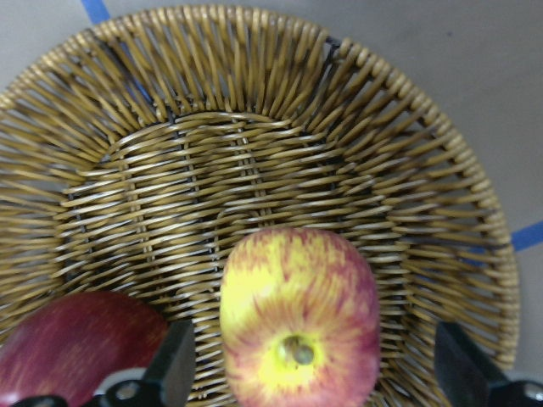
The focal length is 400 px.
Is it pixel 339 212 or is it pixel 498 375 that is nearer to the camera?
pixel 498 375

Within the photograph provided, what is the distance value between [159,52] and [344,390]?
0.501 feet

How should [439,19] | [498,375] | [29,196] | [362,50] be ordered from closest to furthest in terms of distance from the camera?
[498,375]
[362,50]
[439,19]
[29,196]

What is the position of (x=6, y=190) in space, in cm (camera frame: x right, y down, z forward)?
(-12.8, -0.6, 18.6)

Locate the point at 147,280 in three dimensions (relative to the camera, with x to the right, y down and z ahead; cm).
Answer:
(-6.9, 4.0, 20.7)

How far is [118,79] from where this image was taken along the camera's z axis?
0.567ft

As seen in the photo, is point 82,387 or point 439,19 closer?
point 82,387

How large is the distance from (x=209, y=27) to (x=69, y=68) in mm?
62

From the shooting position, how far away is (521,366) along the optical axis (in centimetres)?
19.8

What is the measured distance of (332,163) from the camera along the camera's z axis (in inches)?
7.34

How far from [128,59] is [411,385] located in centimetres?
20.0

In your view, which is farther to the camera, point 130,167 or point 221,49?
point 130,167

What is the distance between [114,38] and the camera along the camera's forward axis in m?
0.157

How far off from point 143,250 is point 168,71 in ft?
0.299

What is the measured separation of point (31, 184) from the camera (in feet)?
0.626

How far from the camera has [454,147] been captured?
148mm

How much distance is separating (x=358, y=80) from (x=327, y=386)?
0.389 ft

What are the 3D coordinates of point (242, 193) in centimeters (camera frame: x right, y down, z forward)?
(-1.8, -0.5, 19.2)

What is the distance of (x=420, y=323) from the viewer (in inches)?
7.48

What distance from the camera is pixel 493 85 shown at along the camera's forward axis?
17.4cm

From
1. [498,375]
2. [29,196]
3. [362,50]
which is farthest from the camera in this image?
[29,196]

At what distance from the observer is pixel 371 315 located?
0.149 meters
